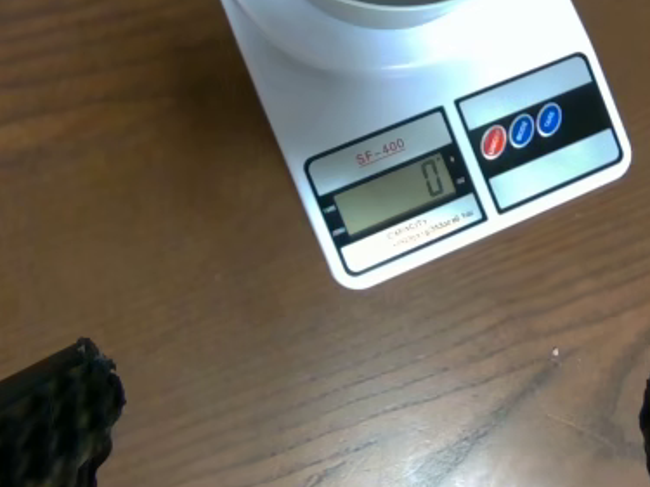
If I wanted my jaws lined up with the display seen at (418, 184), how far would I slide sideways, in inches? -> right: 0.6 inches
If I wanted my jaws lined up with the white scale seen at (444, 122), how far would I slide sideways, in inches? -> right: 1.1 inches
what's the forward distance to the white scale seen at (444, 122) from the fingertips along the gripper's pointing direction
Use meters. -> 0.169 meters
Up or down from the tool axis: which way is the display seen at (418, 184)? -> down
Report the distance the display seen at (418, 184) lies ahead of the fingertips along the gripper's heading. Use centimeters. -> 15.4 centimeters
